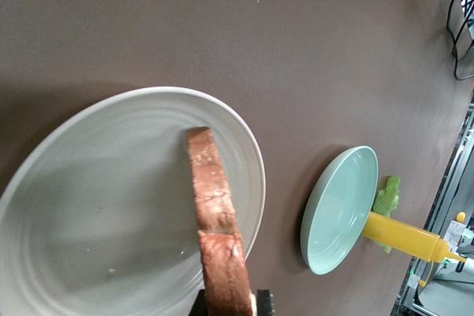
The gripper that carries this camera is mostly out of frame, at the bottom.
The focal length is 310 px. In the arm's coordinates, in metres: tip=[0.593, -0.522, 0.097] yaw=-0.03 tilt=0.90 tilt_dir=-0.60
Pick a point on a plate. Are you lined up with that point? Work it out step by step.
Plate: at (103, 237)
Spot straight below the gripper: (142, 233)
Error right in the picture ≈ -0.025 m
Error up in the picture ≈ 0.012 m
Picture right, in the arm's axes = (cos(yaw), sin(yaw)) = (cos(-0.03), sin(-0.03)) = (1.000, -0.030)
Picture up, in the arm's axes = (-sin(yaw), cos(yaw)) = (0.030, 1.000)
Move = error right × picture right + error up × picture up = -0.025 × (1.000, -0.030) + 0.012 × (0.030, 1.000) = (-0.025, 0.013) m
Target = tip + move = (0.593, -0.522) + (-0.025, 0.013) = (0.568, -0.509) m
Distance to move = √((-0.025)² + 0.013²) = 0.028 m
Lined up (within 0.02 m)? 0.028 ≥ 0.02, so no
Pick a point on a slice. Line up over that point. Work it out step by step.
Slice: at (217, 228)
Spot straight below the gripper: (142, 233)
Error right in the picture ≈ 0.003 m
Error up in the picture ≈ 0.046 m
Picture right, in the arm's axes = (cos(yaw), sin(yaw)) = (cos(-0.03), sin(-0.03)) = (1.000, -0.030)
Picture up, in the arm's axes = (-sin(yaw), cos(yaw)) = (0.030, 1.000)
Move = error right × picture right + error up × picture up = 0.003 × (1.000, -0.030) + 0.046 × (0.030, 1.000) = (0.004, 0.046) m
Target = tip + move = (0.593, -0.522) + (0.004, 0.046) = (0.597, -0.476) m
Distance to move = √(0.004² + 0.046²) = 0.046 m
Lined up before moving (within 0.02 m)? 0.046 ≥ 0.02, so no
